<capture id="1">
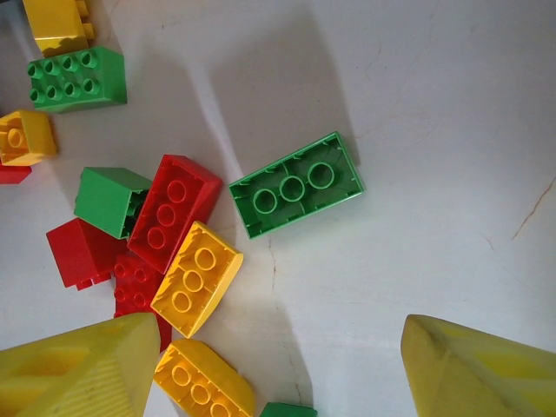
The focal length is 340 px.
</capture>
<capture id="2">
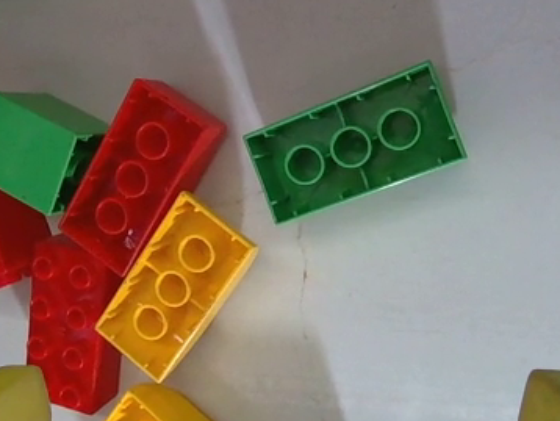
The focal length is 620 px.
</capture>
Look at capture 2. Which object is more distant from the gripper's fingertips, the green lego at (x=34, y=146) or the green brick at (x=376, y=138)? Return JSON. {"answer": "green lego"}
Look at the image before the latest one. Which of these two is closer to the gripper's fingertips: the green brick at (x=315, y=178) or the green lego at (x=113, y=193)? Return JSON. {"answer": "green brick"}
